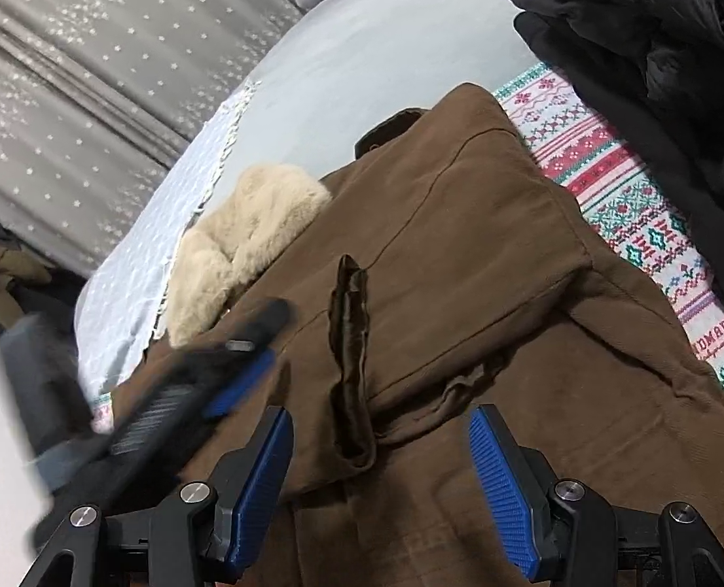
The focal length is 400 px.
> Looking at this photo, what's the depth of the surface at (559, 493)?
About 6.9cm.
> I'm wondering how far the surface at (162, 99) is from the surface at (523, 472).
Approximately 243.2cm.
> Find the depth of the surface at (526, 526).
Close to 6.4cm.
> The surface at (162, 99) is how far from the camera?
187.9cm, roughly.
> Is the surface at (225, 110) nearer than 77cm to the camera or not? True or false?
false
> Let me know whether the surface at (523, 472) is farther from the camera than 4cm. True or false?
true
